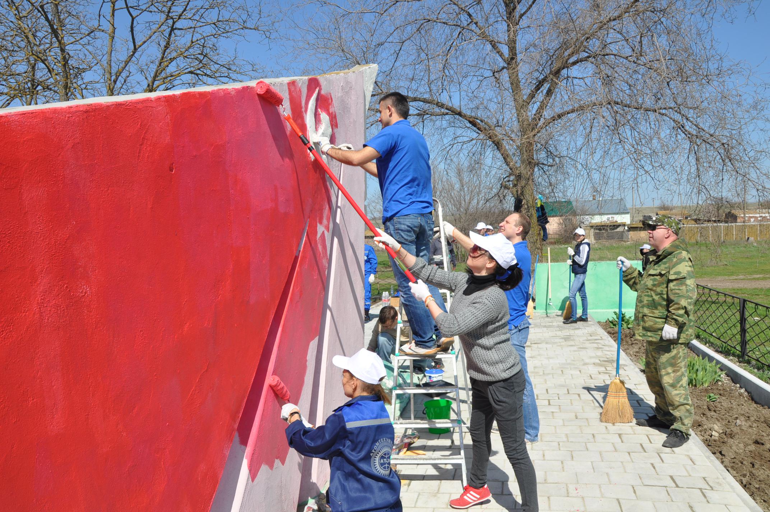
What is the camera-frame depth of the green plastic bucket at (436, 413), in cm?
539.8
